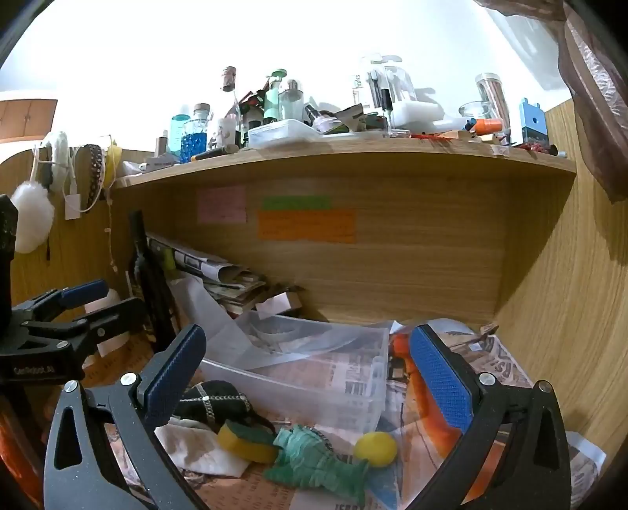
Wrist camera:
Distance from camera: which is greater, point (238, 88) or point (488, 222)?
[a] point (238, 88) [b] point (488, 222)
[a] point (238, 88)
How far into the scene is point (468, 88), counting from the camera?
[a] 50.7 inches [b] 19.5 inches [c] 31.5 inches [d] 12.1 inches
[d] 12.1 inches
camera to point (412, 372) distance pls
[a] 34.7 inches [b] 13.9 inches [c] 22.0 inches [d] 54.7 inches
[b] 13.9 inches
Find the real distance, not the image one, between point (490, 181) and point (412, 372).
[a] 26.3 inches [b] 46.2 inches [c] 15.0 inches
[c] 15.0 inches
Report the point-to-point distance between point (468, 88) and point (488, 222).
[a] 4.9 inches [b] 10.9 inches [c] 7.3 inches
[b] 10.9 inches
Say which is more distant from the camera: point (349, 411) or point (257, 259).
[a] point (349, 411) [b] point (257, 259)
[b] point (257, 259)
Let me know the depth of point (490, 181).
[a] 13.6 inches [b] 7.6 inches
[a] 13.6 inches
